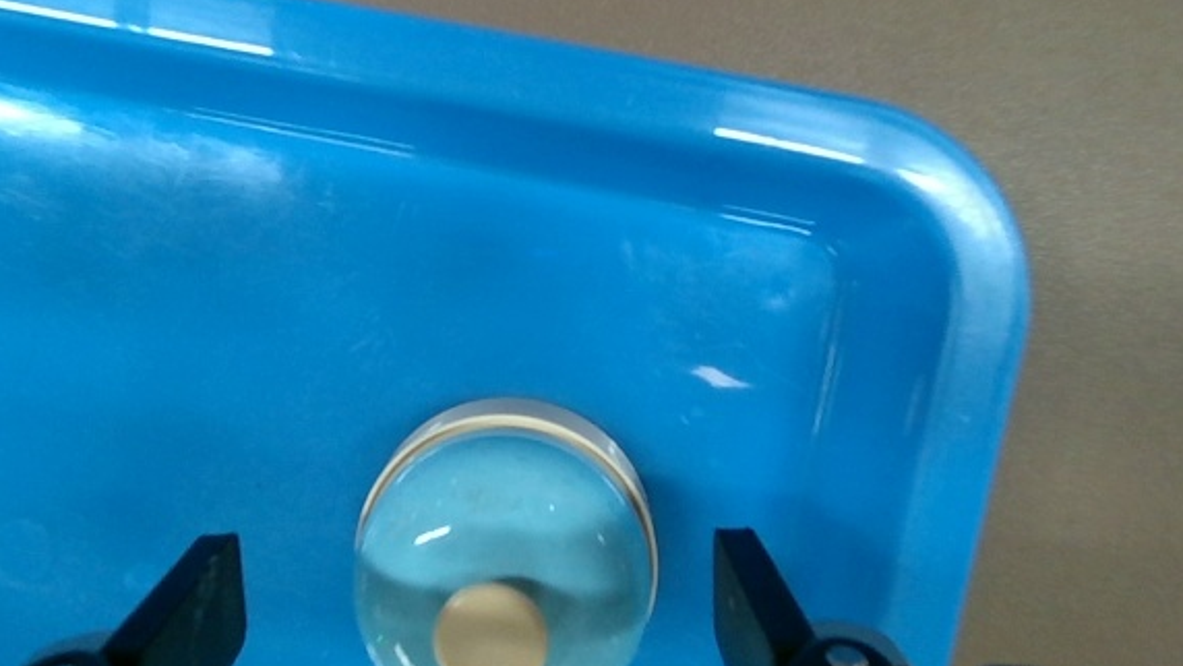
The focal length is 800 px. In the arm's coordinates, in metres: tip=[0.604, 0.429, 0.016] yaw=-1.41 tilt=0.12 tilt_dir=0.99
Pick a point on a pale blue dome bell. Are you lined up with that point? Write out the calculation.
Pale blue dome bell: at (505, 567)
Spot straight below the gripper: (477, 544)
Offset right in the image ≈ 0.009 m
Offset up in the image ≈ 0.006 m, ignoring height (the point only appears below the landing spot because of the viewpoint)
Image right, in the arm's axes = (cos(yaw), sin(yaw)) = (cos(-1.41), sin(-1.41)) = (0.160, -0.987)
Image up, in the arm's axes = (-sin(yaw), cos(yaw)) = (0.987, 0.160)
Move = offset right × image right + offset up × image up = 0.009 × (0.160, -0.987) + 0.006 × (0.987, 0.160) = (0.007, -0.008) m
Goal = tip + move = (0.604, 0.429) + (0.007, -0.008) = (0.611, 0.421) m
Distance to move = √(0.007² + (-0.008)²) = 0.011 m
Lined up (within 0.02 m)? 0.011 < 0.02, so yes
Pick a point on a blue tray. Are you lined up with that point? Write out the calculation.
Blue tray: at (971, 373)
Spot straight below the gripper: (477, 544)
Offset right in the image ≈ 0.092 m
Offset up in the image ≈ 0.038 m
Image right, in the arm's axes = (cos(yaw), sin(yaw)) = (cos(-1.41), sin(-1.41)) = (0.160, -0.987)
Image up, in the arm's axes = (-sin(yaw), cos(yaw)) = (0.987, 0.160)
Move = offset right × image right + offset up × image up = 0.092 × (0.160, -0.987) + 0.038 × (0.987, 0.160) = (0.052, -0.085) m
Goal = tip + move = (0.604, 0.429) + (0.052, -0.085) = (0.656, 0.344) m
Distance to move = √(0.052² + (-0.085)²) = 0.100 m
Lined up (within 0.02 m)? 0.100 ≥ 0.02, so no
